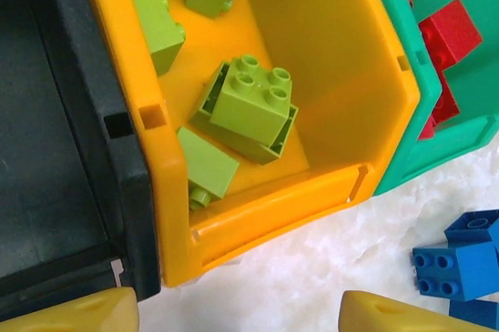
The blue brick at pixel (463, 273) — how wide is it in reality? Use inches. -> around 1.2 in
Say the depth of the blue brick at pixel (463, 273). Use inches. -> around 8.5 in
Checking: how far is the orange-yellow bin from my camera right now? Use inches. -> around 7.2 in
Could you work out the distance between the orange-yellow bin at pixel (310, 16) and the blue brick at pixel (463, 273)? Use inches. -> around 6.9 in
